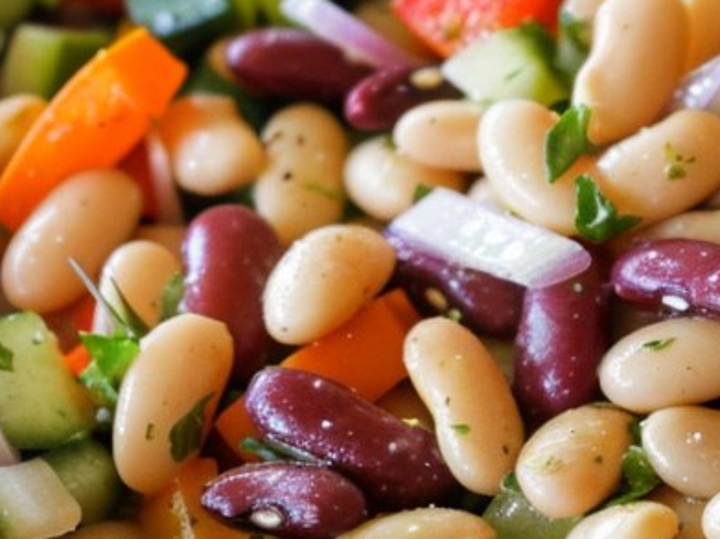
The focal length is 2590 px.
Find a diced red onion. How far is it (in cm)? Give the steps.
Position in the image: (490, 240)
Edge pixels: (400, 214), (584, 269)
Apparent size = √((584 - 400)² + (269 - 214)²) = 192 px
Actual size ≈ 1.6 cm
Depth = focal length × actual size / apparent size = 2590 × 1.6 / 192 = 21.6 cm
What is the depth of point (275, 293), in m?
0.218
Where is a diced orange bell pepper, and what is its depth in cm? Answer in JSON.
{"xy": [87, 126], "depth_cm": 23.6}
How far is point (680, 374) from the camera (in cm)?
20.8
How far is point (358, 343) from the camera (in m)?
0.220
